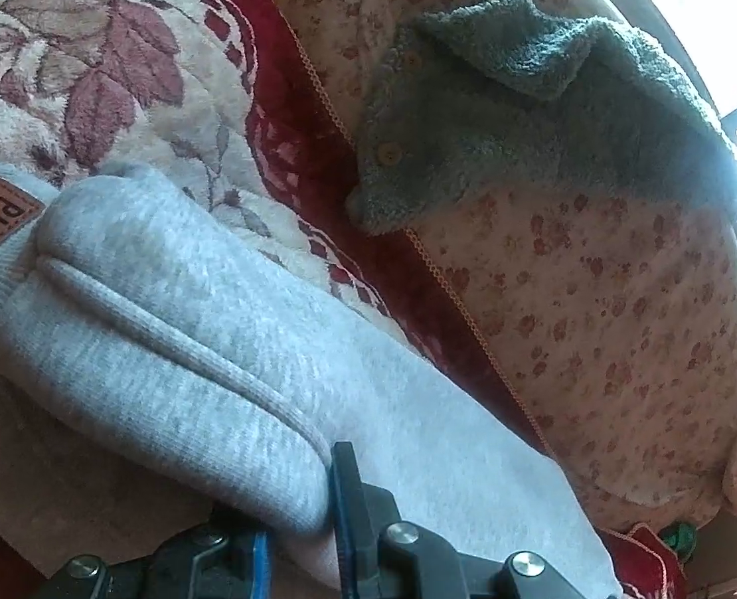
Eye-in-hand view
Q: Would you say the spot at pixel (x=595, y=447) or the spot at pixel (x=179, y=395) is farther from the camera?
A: the spot at pixel (x=595, y=447)
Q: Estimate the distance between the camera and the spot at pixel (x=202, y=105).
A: 276 millimetres
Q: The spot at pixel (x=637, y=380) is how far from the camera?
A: 568 millimetres
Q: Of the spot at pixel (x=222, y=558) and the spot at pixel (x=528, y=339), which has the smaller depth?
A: the spot at pixel (x=222, y=558)
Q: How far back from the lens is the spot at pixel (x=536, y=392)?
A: 536 millimetres
